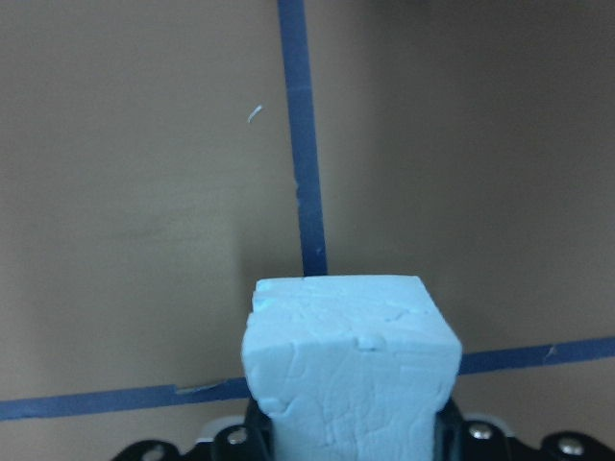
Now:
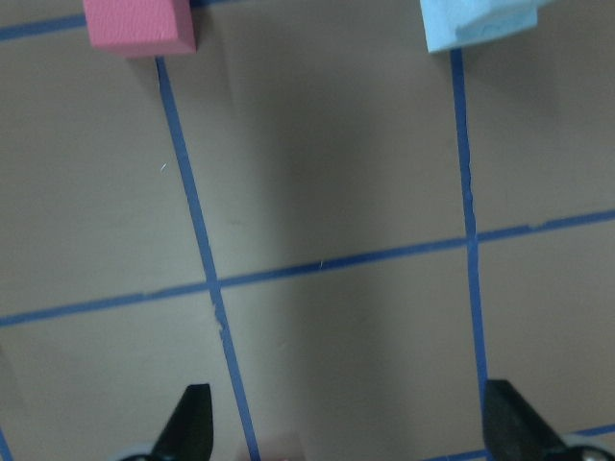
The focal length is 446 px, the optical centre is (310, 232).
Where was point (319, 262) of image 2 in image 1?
[541, 346]
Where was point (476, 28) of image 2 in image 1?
out of view
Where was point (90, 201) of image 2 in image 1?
[84, 182]
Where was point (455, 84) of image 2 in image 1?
out of view
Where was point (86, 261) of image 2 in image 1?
[63, 310]
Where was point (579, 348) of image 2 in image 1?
out of view
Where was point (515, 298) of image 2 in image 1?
out of view
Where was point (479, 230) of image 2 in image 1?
out of view
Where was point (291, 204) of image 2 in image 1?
[506, 222]
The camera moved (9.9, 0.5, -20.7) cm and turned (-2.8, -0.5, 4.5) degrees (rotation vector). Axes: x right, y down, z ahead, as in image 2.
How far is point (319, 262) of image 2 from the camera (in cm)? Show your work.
Same point in image 1: (541, 346)
Lens distortion: small
With the camera's turn undone = (541, 346) rotated by (2.8, 0.5, -4.5) degrees = (551, 305)
Parallax in x = 551 − 319 = 232 px
Pixels from centre = 551 − 310 = 241 px
Depth = (focal length × move right − pixels from centre × move ahead) / parallax = (446 × 9.9 − 241 × (-20.7)) / 232 = (4415.4 − (-4988.7)) / 232 = 9404.1 / 232 = 40.5 cm
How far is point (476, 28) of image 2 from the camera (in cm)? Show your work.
Same point in image 1: out of view, so can't triangulate
Depth ≈ 31.2 cm
